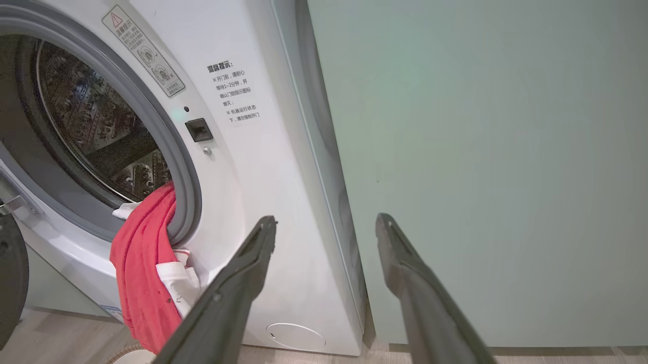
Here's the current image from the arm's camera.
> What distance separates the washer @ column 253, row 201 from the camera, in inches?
Approximately 10 inches
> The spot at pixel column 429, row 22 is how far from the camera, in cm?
Approximately 16 centimetres
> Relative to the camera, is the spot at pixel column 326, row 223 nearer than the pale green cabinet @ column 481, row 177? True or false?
False
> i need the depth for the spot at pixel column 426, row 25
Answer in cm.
Approximately 16 centimetres
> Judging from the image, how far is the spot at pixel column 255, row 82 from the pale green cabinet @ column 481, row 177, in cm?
Approximately 21 centimetres
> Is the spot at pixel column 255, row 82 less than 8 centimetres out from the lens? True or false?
False
